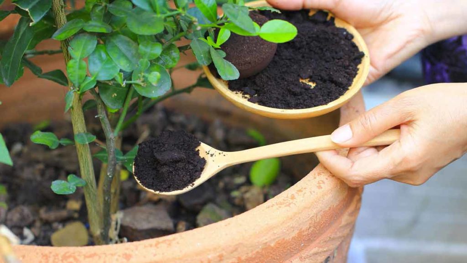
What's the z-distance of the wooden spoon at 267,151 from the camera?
approximately 0.603 m
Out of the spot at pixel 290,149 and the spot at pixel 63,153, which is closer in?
the spot at pixel 290,149
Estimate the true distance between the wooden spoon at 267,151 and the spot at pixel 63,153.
approximately 0.298 m
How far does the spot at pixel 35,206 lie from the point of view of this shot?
approximately 0.754 m
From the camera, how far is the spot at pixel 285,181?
approximately 0.797 m
